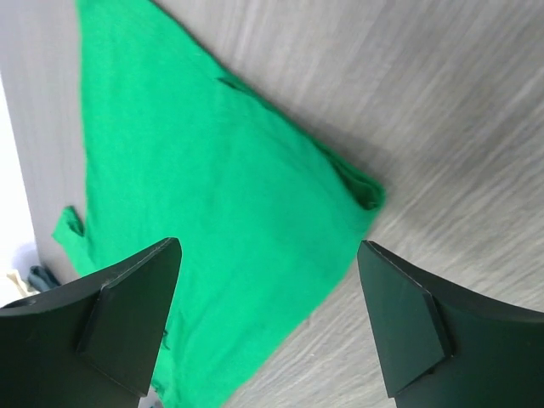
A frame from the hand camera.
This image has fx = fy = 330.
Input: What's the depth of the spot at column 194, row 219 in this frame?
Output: It's about 30.4cm away.
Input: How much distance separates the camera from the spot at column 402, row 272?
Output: Looks like 10.0cm.
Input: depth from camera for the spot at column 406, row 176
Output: It's roughly 16.9cm from the lens.
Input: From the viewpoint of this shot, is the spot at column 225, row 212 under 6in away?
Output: no
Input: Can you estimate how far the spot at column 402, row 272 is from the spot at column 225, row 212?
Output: Looks like 18.8cm.
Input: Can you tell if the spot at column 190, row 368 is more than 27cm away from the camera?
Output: yes
